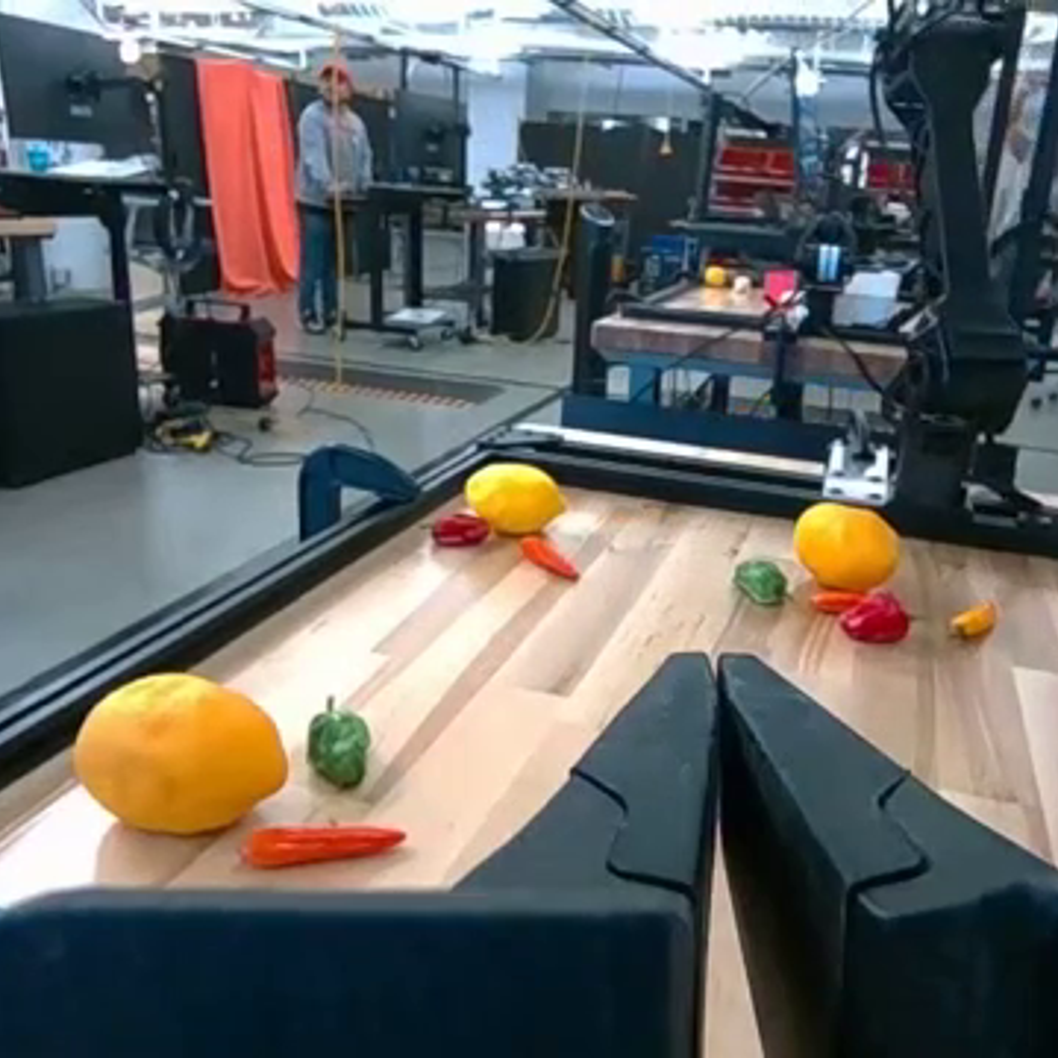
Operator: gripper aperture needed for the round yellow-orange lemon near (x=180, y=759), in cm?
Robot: Approximately 7 centimeters
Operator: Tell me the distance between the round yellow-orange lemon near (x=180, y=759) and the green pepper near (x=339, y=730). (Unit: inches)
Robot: Approximately 3 inches
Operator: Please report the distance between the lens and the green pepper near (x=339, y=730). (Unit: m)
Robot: Approximately 0.40 meters
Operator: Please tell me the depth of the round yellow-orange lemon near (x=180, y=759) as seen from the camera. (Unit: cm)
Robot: Approximately 34 centimeters
